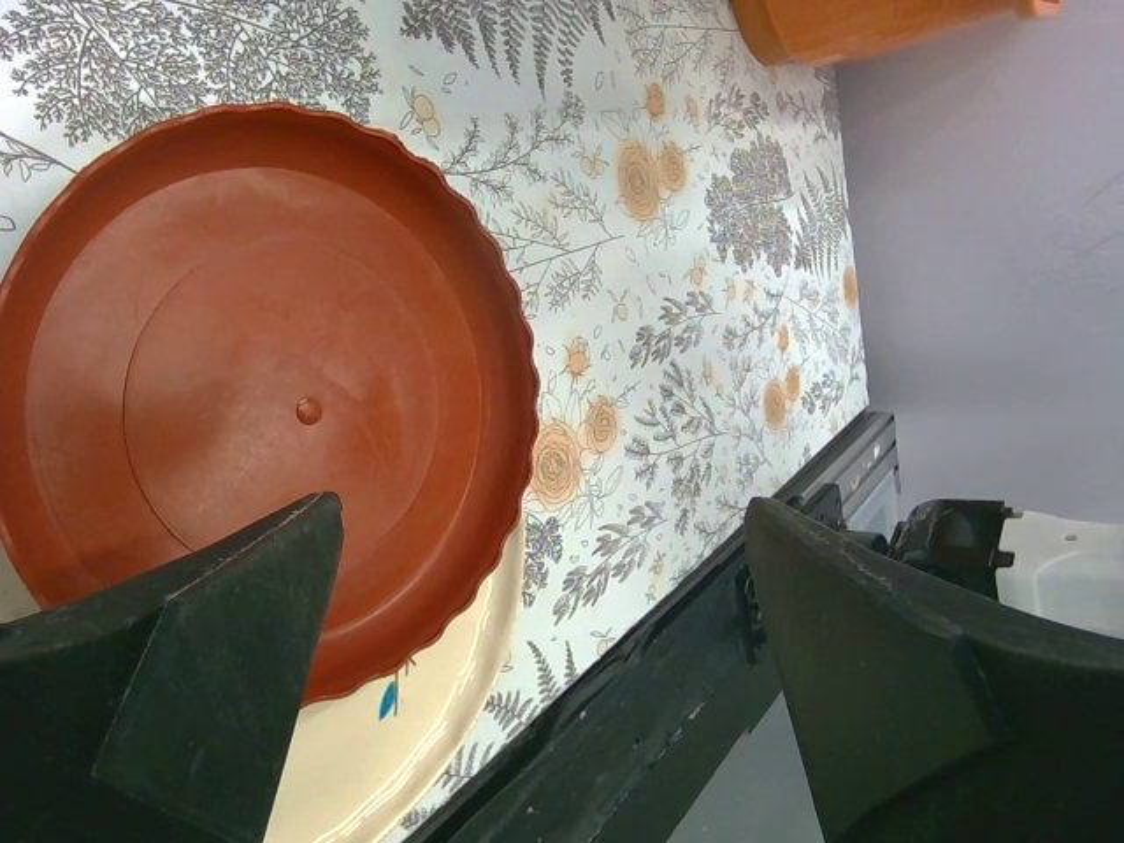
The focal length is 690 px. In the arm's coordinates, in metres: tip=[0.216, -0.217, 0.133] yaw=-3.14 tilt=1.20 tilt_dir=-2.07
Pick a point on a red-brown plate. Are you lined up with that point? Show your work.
Red-brown plate: pixel (259, 311)
Where the gripper would land if it went straight down: (267, 499)
Error right in the image ≈ -0.016 m
Error up in the image ≈ 0.056 m
Image right, in the arm's axes = (cos(yaw), sin(yaw)) = (cos(-3.14), sin(-3.14)) = (-1.000, -0.002)
Image up, in the arm's axes = (-sin(yaw), cos(yaw)) = (0.002, -1.000)
Move = error right × image right + error up × image up = -0.016 × (-1.000, -0.002) + 0.056 × (0.002, -1.000) = (0.016, -0.056) m
Goal = tip + move = (0.216, -0.217) + (0.016, -0.056) = (0.232, -0.273) m
Length of the move = √(0.016² + (-0.056)²) = 0.058 m
Lined up (within 0.02 m)? 0.058 ≥ 0.02, so no
